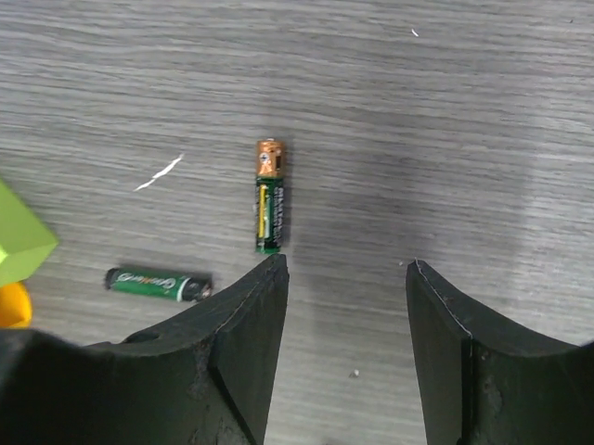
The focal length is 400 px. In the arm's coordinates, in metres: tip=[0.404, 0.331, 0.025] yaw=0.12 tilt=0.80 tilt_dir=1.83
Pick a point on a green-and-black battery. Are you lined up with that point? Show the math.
Green-and-black battery: at (271, 148)
Spot straight below the gripper: (349, 264)
Offset right in the picture ≈ -0.028 m
Offset up in the picture ≈ 0.045 m
Picture right, in the arm's axes = (cos(yaw), sin(yaw)) = (cos(0.12), sin(0.12)) = (0.993, 0.120)
Picture up, in the arm's axes = (-sin(yaw), cos(yaw)) = (-0.120, 0.993)
Move = offset right × picture right + offset up × picture up = -0.028 × (0.993, 0.120) + 0.045 × (-0.120, 0.993) = (-0.033, 0.041) m
Goal = tip + move = (0.404, 0.331) + (-0.033, 0.041) = (0.371, 0.372) m
Distance to move = √((-0.033)² + 0.041²) = 0.053 m
Lined up (within 0.02 m)? 0.053 ≥ 0.02, so no
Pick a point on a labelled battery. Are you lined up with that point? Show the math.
Labelled battery: at (178, 286)
Spot straight below the gripper: (349, 264)
Offset right in the picture ≈ -0.067 m
Offset up in the picture ≈ -0.009 m
Picture right, in the arm's axes = (cos(yaw), sin(yaw)) = (cos(0.12), sin(0.12)) = (0.993, 0.120)
Picture up, in the arm's axes = (-sin(yaw), cos(yaw)) = (-0.120, 0.993)
Move = offset right × picture right + offset up × picture up = -0.067 × (0.993, 0.120) + (-0.009) × (-0.120, 0.993) = (-0.065, -0.017) m
Goal = tip + move = (0.404, 0.331) + (-0.065, -0.017) = (0.339, 0.314) m
Distance to move = √((-0.065)² + (-0.017)²) = 0.067 m
Lined up (within 0.02 m)? 0.067 ≥ 0.02, so no
